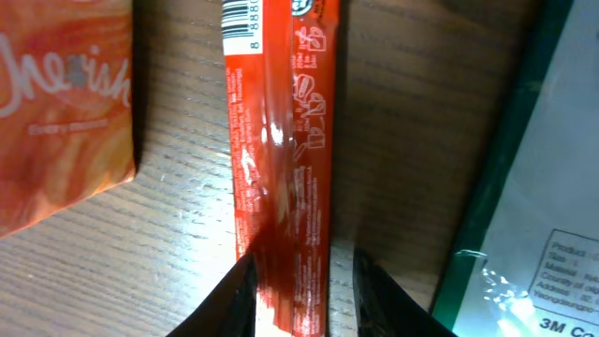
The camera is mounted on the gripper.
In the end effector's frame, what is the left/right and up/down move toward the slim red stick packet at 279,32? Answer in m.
left by 0.004, then up by 0.070
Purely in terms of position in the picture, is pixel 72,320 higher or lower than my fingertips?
lower
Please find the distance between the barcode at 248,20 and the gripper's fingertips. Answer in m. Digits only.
0.076
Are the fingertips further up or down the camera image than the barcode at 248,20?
down
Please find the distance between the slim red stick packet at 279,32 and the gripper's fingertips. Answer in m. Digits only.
0.071
